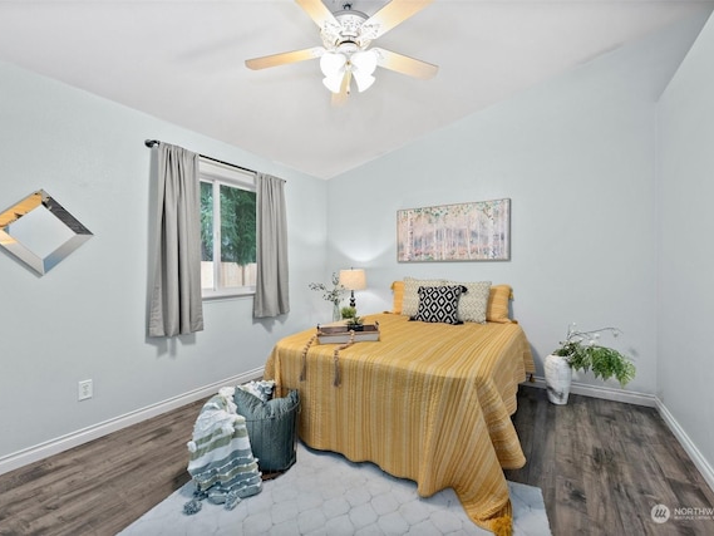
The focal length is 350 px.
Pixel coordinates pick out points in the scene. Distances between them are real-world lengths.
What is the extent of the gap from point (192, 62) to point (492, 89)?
2.55 metres

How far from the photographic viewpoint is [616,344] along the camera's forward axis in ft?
10.2

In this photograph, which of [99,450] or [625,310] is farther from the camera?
[625,310]

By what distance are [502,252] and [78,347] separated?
140 inches

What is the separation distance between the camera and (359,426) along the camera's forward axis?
1.98 meters

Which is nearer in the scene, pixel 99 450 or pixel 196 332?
pixel 99 450

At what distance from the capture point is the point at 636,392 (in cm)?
301

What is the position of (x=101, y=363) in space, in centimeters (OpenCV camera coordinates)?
(-176, 65, 236)

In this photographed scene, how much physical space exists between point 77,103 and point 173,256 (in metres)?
1.16

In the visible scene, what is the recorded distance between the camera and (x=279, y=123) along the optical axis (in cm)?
313

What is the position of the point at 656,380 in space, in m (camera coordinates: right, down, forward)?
(2.41, 0.91, 2.96)

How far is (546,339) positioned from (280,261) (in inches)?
107

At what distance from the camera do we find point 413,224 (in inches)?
158

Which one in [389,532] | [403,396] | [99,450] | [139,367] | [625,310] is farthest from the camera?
[625,310]

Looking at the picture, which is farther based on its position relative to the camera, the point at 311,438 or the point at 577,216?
the point at 577,216

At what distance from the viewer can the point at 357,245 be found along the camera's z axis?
175 inches

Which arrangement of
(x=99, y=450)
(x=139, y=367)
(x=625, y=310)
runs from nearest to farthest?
(x=99, y=450), (x=139, y=367), (x=625, y=310)

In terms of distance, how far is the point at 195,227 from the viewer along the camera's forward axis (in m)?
2.92

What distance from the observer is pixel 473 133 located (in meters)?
3.71

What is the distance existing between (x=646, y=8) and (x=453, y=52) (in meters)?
1.36

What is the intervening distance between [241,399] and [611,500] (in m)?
1.93

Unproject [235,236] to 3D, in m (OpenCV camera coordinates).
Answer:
(-1.24, -0.32, 3.53)

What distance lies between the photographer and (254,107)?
9.29 ft
